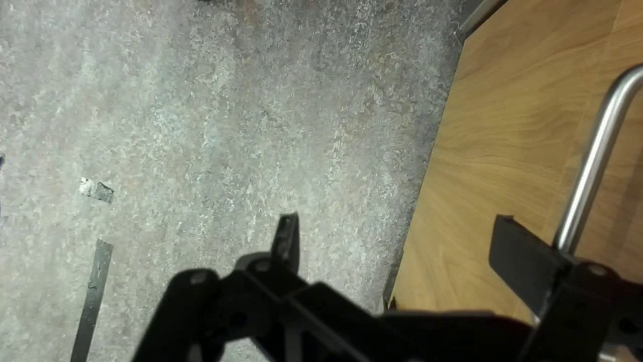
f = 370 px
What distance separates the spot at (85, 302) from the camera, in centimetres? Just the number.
108.2
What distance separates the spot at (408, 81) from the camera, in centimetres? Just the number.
88.1
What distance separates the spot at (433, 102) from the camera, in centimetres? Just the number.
88.0
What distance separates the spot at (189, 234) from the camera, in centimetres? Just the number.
100.9
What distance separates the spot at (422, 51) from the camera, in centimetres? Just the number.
86.5
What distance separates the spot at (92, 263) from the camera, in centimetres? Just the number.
106.0
